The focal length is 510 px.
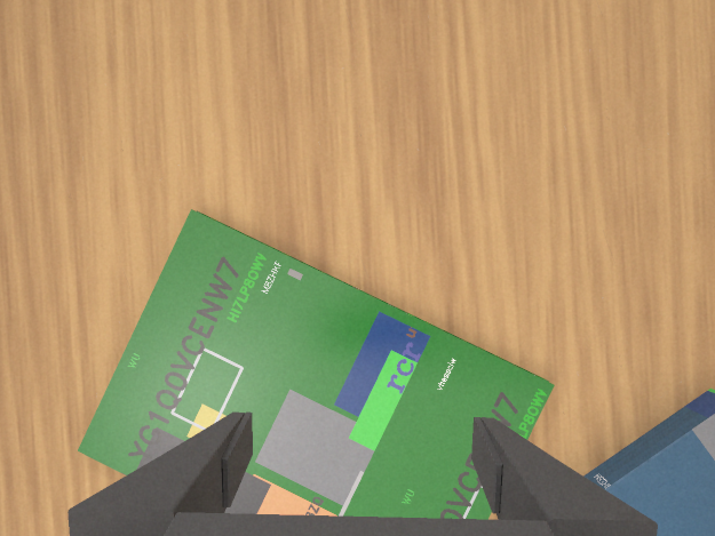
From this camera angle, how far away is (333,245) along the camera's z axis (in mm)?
317

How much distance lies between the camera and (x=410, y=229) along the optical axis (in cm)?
31.5

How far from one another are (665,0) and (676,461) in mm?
271

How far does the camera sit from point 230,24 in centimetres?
31.8

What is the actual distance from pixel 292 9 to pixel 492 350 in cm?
24.5

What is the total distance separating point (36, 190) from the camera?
325 millimetres

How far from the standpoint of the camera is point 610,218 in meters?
0.31

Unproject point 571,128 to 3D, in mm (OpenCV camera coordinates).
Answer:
(130, -85, 310)

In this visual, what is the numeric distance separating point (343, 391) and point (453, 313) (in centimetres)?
8.2

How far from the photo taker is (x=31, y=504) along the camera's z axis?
0.33 meters

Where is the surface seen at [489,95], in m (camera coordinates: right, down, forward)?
(0.081, -0.106, 0.312)

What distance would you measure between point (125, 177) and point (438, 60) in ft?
0.69

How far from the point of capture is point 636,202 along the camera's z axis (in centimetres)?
30.8

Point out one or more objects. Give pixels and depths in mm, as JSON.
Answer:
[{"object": "book", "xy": [308, 386], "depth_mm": 308}, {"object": "box", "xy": [676, 472], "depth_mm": 285}]

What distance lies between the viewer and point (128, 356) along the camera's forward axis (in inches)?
12.31
